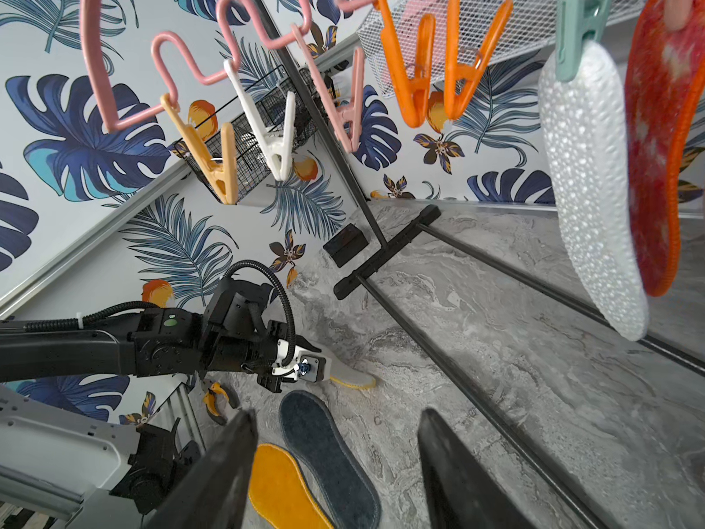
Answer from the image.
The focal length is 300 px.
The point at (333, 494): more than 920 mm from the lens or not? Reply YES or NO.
NO
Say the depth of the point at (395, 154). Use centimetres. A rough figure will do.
approx. 81 cm
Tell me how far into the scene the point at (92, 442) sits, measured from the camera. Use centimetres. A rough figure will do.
approx. 39 cm
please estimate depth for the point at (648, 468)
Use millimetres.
approx. 302 mm
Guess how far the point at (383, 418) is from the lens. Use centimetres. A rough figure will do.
approx. 46 cm
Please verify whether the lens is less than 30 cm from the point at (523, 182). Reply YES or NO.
NO
